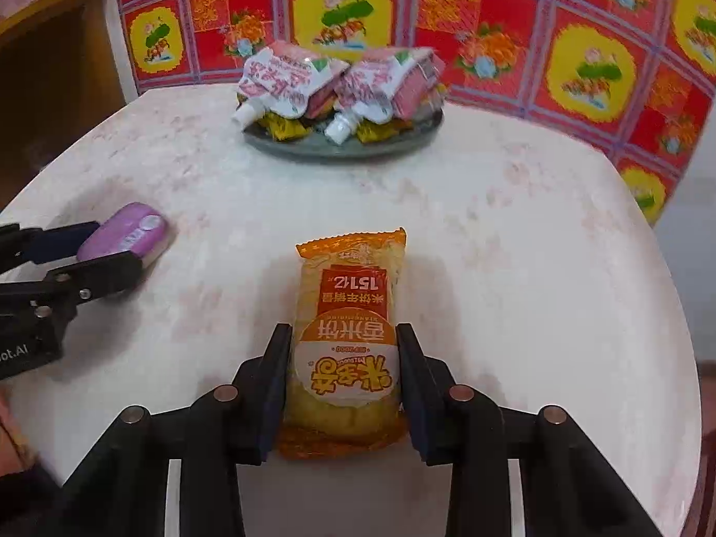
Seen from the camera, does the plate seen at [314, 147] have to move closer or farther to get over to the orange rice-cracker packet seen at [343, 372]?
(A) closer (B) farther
A
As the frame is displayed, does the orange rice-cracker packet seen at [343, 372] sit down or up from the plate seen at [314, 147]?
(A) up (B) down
B
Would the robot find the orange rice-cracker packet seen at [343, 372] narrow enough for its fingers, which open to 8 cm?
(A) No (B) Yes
B
